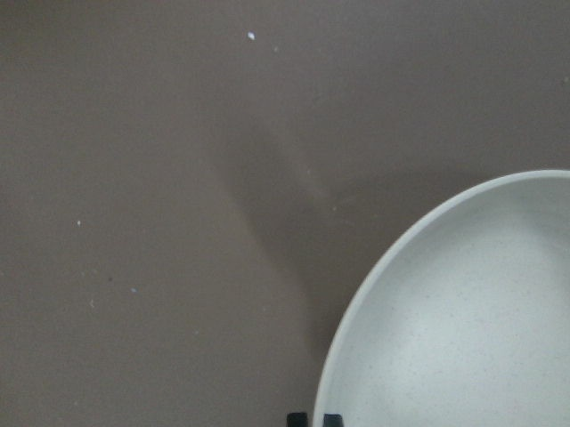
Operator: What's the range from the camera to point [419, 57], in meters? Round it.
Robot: About 0.19 meters.
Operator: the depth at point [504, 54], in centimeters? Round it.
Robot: About 20 centimeters.
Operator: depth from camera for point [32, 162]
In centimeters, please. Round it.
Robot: About 18 centimeters.
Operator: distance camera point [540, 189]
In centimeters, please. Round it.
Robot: About 17 centimeters.
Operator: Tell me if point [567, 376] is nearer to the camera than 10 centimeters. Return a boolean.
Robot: False
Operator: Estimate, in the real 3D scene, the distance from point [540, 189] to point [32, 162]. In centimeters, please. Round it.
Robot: About 21 centimeters.
